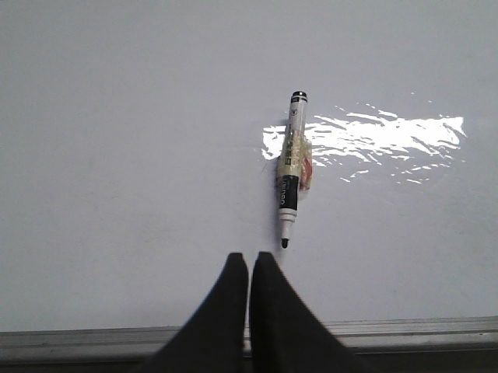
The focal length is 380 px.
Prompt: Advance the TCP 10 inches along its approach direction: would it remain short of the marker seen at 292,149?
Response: no

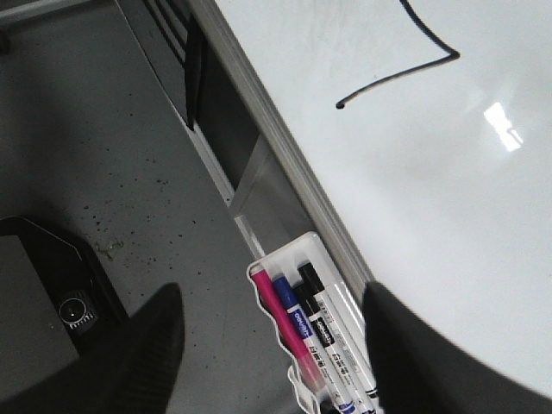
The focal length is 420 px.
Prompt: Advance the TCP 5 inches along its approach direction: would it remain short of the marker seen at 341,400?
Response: yes

